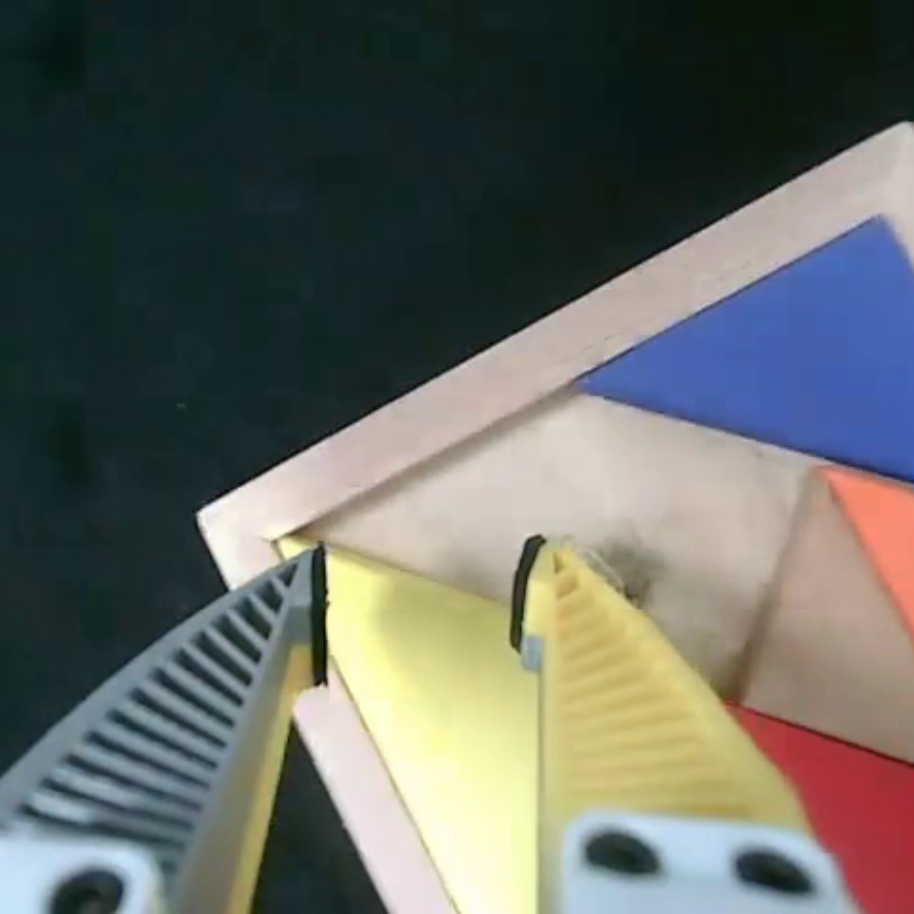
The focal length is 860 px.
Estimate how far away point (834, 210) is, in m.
0.13
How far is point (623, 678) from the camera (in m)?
0.10
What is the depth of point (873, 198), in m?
0.13
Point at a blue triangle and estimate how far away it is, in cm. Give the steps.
Pixel: (833, 360)
Endpoints: (788, 448), (847, 233)
Span in the image = √((847 - 788)² + (448 - 233)²) = 223 px
True span ≈ 3.3 cm
Depth = focal length · true span / span in the image = 860 · 3.3 / 223 = 12.7 cm
